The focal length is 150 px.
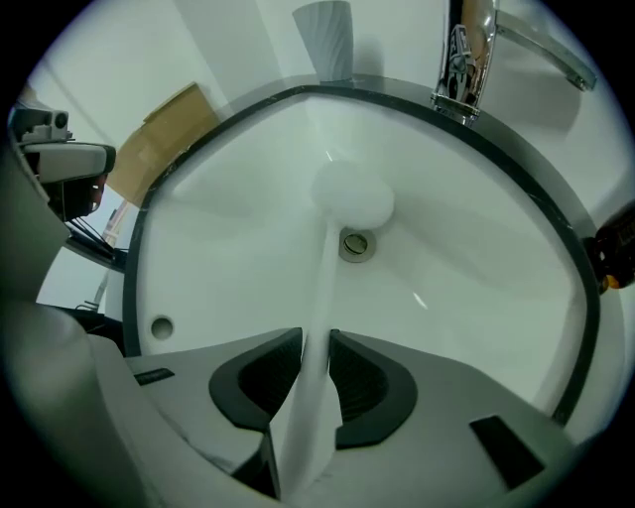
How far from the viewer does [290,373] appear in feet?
0.278

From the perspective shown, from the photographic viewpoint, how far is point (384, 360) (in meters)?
0.057

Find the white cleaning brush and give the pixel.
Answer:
[351,193]

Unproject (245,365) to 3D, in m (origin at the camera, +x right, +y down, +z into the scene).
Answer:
(-0.030, 0.047, 0.051)

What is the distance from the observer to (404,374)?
4.5cm

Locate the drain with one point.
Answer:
[358,245]

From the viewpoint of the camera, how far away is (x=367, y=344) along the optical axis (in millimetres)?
76

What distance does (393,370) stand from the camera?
4.9 cm

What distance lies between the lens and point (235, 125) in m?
0.195

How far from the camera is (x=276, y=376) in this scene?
2.79 inches

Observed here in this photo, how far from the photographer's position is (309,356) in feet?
0.315
